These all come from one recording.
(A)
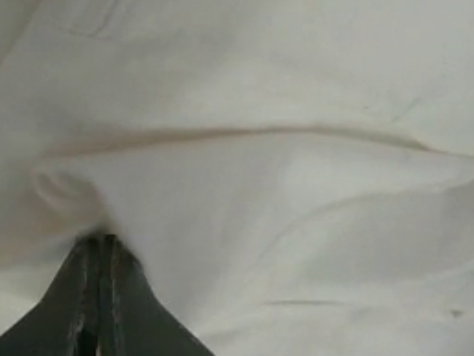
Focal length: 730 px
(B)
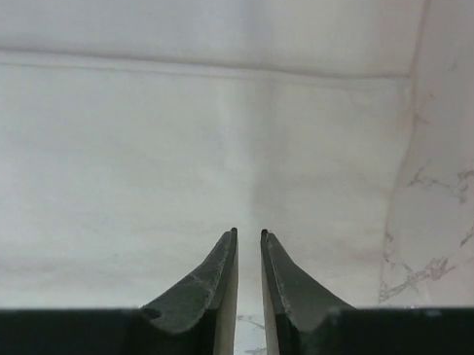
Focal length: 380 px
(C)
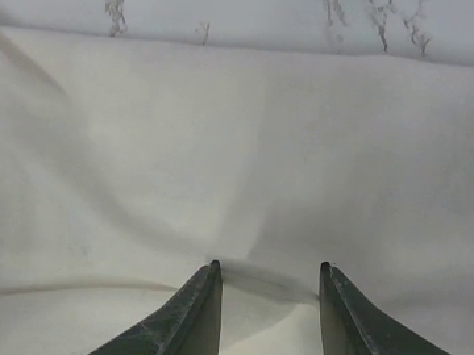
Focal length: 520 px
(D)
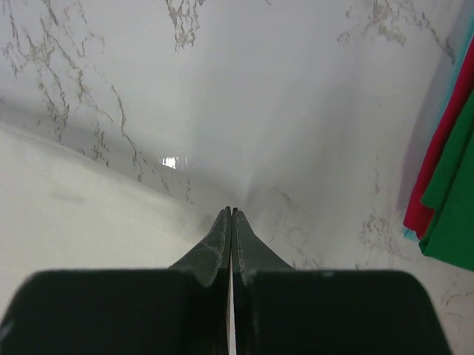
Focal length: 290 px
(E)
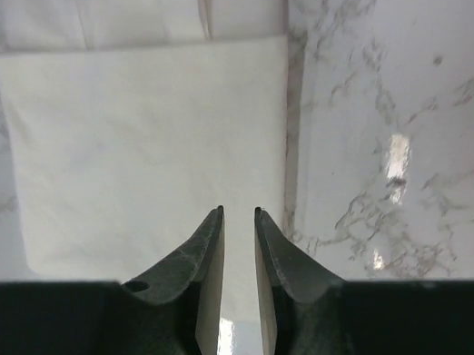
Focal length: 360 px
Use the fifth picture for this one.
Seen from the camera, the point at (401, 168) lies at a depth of 24 cm.
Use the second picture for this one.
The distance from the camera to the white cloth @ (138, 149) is 17 cm.
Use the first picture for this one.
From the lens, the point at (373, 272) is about 23 cm away.
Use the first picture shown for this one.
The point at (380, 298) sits 25 cm from the camera.
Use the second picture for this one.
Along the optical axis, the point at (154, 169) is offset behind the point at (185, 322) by 11 cm.
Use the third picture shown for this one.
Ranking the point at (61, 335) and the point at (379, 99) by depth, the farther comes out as the point at (61, 335).
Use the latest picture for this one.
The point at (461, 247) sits 24 cm from the camera.
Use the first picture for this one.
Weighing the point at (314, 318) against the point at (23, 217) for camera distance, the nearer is the point at (23, 217).
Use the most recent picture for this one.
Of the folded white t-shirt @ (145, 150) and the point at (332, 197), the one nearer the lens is the point at (332, 197).
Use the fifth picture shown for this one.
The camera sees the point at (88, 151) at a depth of 31 cm.
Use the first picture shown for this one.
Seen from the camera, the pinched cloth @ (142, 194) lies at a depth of 14 cm.
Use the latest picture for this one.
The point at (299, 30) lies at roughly 24 cm from the camera.
